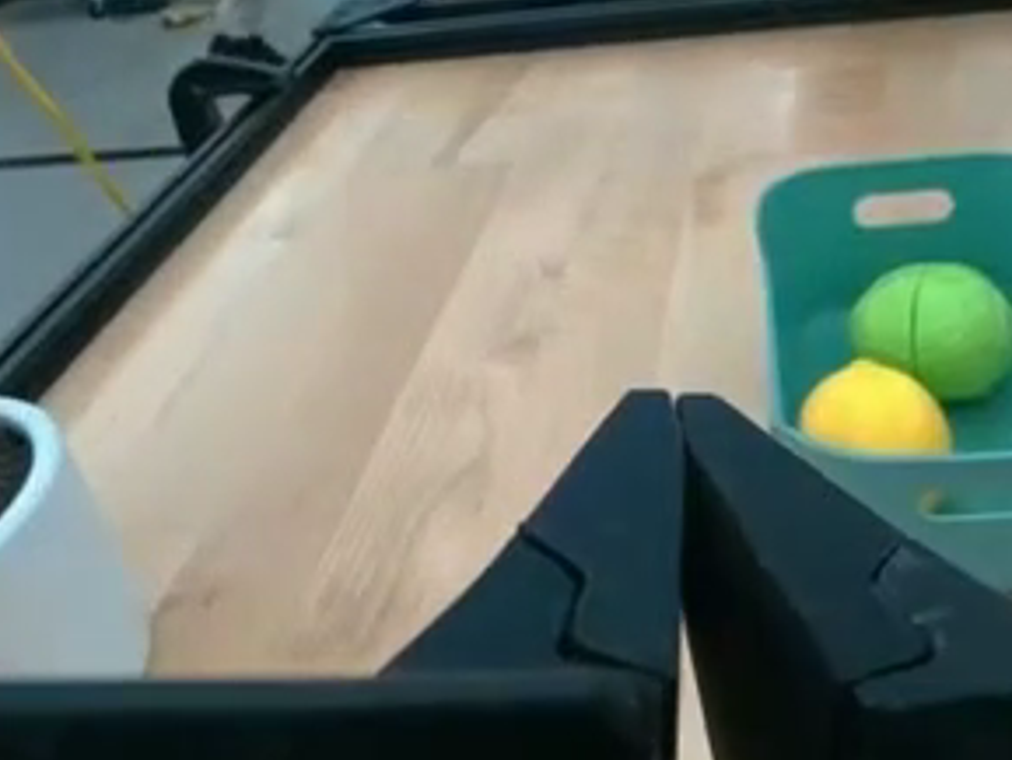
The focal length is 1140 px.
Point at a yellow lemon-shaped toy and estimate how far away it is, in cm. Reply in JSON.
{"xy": [870, 415], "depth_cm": 30.8}
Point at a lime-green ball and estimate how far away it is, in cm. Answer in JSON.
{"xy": [933, 316], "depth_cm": 34.8}
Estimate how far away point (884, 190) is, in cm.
39.4
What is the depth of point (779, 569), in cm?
7.1
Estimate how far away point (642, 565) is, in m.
0.07
